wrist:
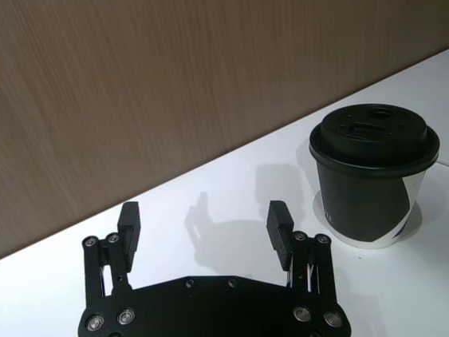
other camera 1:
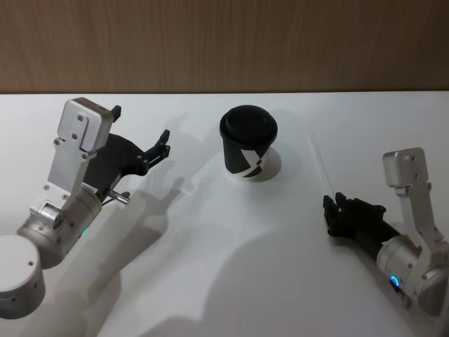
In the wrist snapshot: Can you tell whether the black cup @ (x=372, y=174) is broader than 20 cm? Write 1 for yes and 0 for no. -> 0
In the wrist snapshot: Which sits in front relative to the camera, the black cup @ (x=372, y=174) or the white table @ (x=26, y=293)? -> The black cup.
